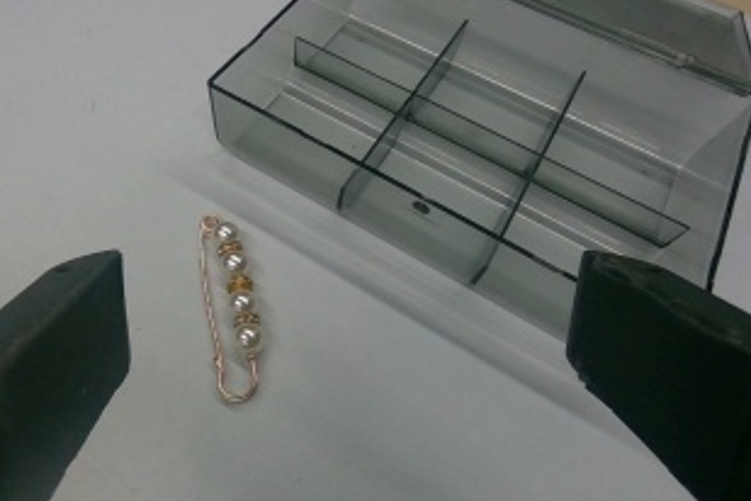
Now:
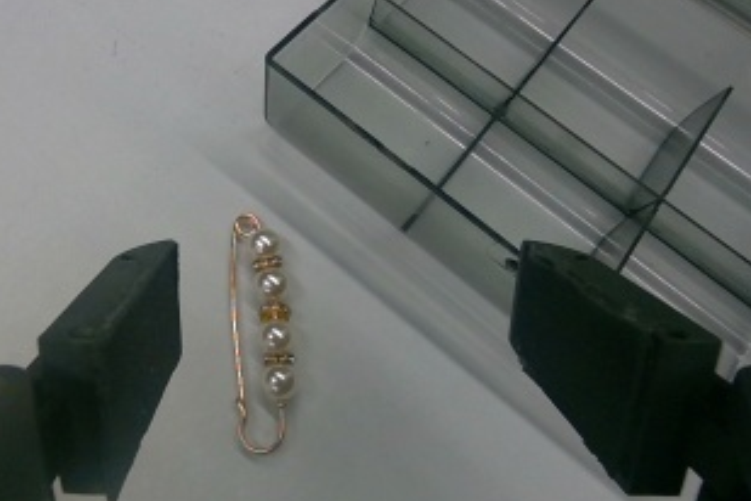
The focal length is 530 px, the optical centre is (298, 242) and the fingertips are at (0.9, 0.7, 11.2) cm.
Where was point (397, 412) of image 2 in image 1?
[353, 355]
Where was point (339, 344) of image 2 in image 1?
[296, 306]
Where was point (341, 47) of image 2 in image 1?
[275, 83]
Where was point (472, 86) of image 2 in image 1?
[382, 97]
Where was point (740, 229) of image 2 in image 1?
[625, 182]
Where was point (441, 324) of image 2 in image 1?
[383, 283]
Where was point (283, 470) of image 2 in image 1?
[259, 414]
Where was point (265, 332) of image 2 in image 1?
[233, 301]
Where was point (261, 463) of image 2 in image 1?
[239, 410]
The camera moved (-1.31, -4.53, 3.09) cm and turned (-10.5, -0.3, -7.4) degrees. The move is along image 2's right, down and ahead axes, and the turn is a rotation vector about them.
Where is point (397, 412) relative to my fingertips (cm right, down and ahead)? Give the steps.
Match in image 1: (353, 355)
Lens distortion: small
Corrected for the turn = (353, 355) rotated by (10.5, 0.3, 7.4) degrees = (346, 263)
Parallax in y = 263 − 412 = -149 px
Pixels from centre = 263 − 242 = 21 px
Depth = (focal length × move down − pixels from centre × move ahead) / parallax = (530 × (-4.53) − 21 × 3.09) / (-149) = (-2400.9 − 64.89) / (-149) = -2465.79 / (-149) = 16.5 cm
Right of the camera = (x − centre x) × depth / focal length = (397 − 298) × 16.5 / 530 = 3.1 cm
Down from the camera = (y − centre y) × depth / focal length = (412 − 242) × 16.5 / 530 = 5.3 cm
Offset = (right, down, depth) − fingertips = (3.1, 5.3, 16.5) − (0.9, 0.7, 11.2) = (2.2, 4.6, 5.3) cm
Between the fingers? no
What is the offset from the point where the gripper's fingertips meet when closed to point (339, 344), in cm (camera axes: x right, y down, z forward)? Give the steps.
Match in image 1: (296, 306)
Lens distortion: small
Corrected for the turn = (296, 306) rotated by (10.5, 0.3, 7.4) degrees = (297, 208)
Parallax in y = 208 − 344 = -136 px
Pixels from centre = 208 − 242 = -34 px
Depth = (focal length × move down − pixels from centre × move ahead) / parallax = (530 × (-4.53) − (-34) × 3.09) / (-136) = (-2400.9 − (-105.06)) / (-136) = -2295.84 / (-136) = 16.9 cm
Right of the camera = (x − centre x) × depth / focal length = (339 − 298) × 16.9 / 530 = 1.3 cm
Down from the camera = (y − centre y) × depth / focal length = (344 − 242) × 16.9 / 530 = 3.3 cm
Offset = (right, down, depth) − fingertips = (1.3, 3.3, 16.9) − (0.9, 0.7, 11.2) = (0.4, 2.6, 5.7) cm
Between the fingers? no
